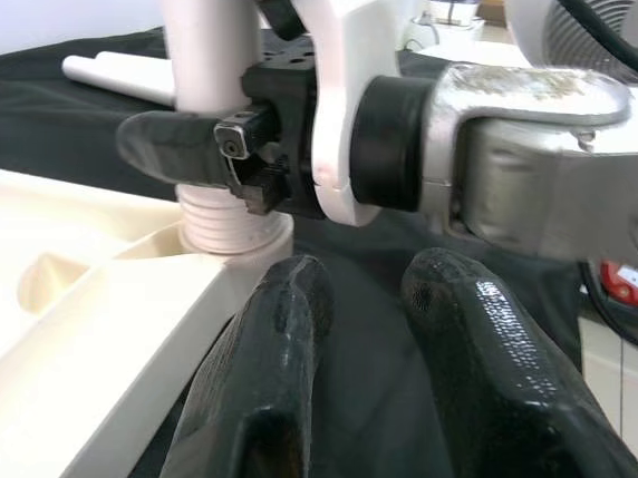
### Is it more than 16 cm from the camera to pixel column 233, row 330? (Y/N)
N

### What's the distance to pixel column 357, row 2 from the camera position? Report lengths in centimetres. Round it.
13 cm

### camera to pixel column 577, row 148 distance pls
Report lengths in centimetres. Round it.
11 cm

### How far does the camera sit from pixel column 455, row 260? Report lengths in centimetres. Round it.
9 cm

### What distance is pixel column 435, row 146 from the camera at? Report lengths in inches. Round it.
5 in

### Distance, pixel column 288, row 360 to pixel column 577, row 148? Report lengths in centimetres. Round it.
9 cm

